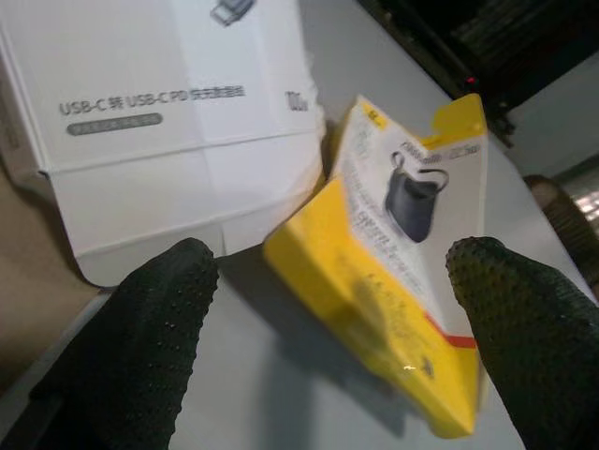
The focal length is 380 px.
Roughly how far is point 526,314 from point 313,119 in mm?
89

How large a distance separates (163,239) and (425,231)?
14.3 centimetres

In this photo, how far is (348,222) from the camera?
14.0cm

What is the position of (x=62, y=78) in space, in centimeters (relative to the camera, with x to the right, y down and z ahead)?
(-5.6, -3.4, 8.9)

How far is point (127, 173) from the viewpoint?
9.3cm

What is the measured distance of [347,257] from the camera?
0.13m

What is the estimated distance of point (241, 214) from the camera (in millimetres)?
110

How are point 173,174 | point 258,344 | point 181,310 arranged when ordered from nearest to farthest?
1. point 181,310
2. point 173,174
3. point 258,344

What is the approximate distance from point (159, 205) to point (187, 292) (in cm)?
2.8

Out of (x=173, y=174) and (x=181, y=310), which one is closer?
(x=181, y=310)

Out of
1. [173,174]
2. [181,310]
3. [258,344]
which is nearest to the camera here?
[181,310]

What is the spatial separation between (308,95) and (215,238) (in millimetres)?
63

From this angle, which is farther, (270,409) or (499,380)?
(270,409)

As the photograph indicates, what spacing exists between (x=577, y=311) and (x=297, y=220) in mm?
72

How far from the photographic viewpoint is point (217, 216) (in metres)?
0.10

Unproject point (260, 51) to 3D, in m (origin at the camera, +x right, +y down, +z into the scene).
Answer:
(-0.013, -0.053, 0.118)

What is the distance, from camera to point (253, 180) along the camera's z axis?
0.365 feet

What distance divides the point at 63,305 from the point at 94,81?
5.4 centimetres

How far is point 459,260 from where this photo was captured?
9.8 cm

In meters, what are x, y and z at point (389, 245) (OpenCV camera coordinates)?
(0.037, 0.009, 0.161)

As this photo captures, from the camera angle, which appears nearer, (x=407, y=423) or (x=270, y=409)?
(x=270, y=409)

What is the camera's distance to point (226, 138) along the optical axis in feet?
0.34

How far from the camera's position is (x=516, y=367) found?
75 millimetres
